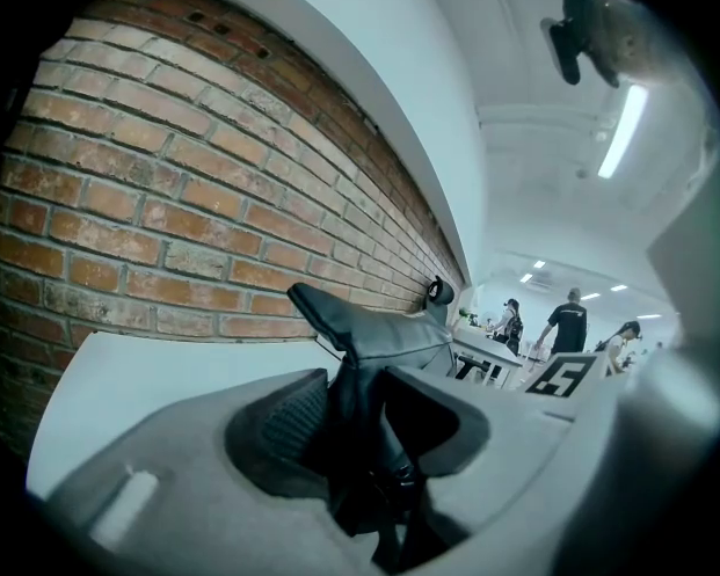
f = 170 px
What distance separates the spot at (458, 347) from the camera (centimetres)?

Approximately 128.8 cm.

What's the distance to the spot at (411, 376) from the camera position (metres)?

About 0.086 m.

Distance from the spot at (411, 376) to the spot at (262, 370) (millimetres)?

Close to 367 mm.

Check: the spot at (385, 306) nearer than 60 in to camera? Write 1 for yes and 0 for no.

1

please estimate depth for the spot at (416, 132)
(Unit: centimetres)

The depth is 39.3 cm.

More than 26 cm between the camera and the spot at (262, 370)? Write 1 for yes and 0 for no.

1

